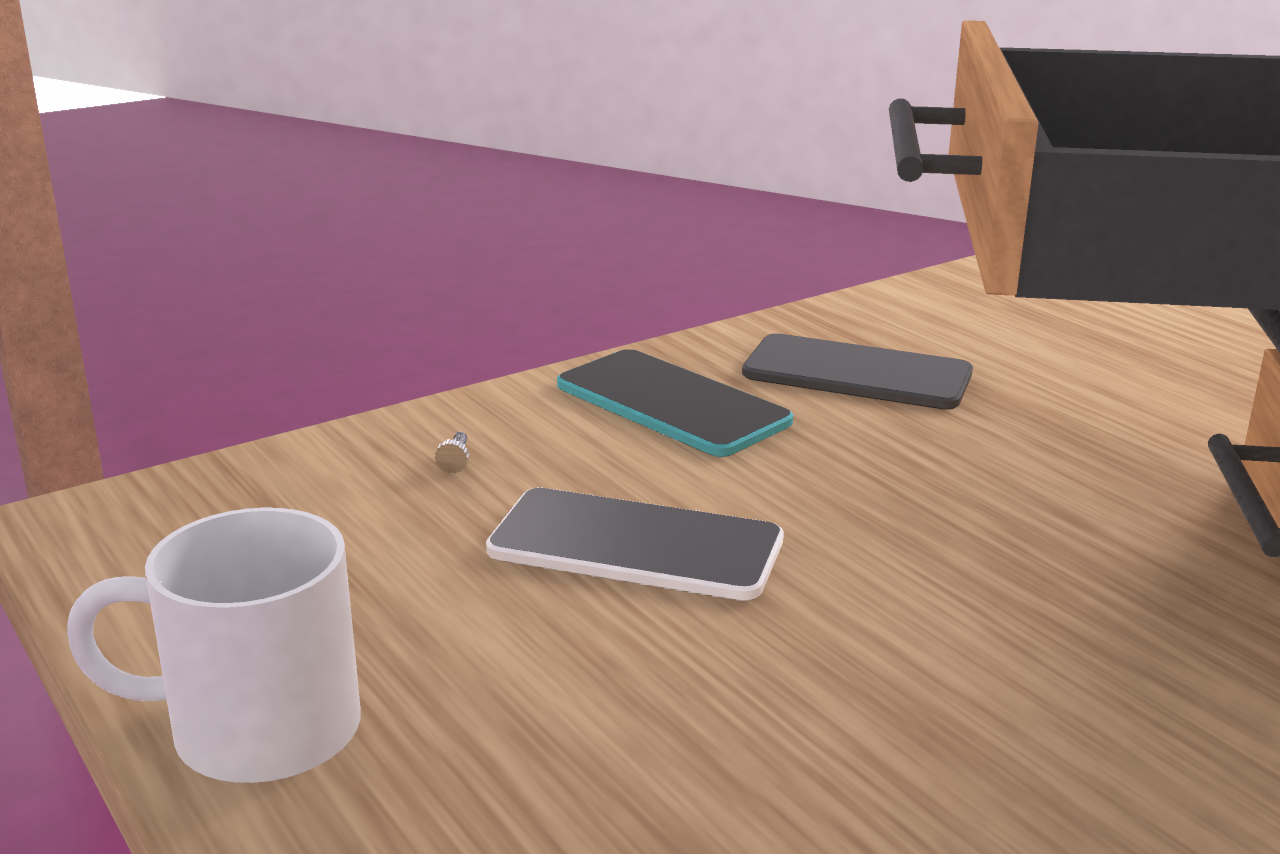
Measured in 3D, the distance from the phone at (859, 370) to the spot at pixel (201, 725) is 0.507 m.
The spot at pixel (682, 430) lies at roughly 0.847 m from the camera.
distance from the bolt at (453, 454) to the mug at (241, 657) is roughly 0.276 m
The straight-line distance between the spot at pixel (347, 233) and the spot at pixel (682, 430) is 2.889 m.
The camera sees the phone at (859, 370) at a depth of 0.929 m.
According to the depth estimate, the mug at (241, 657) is 0.546 m from the camera.
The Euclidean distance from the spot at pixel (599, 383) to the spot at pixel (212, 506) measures 0.255 m.
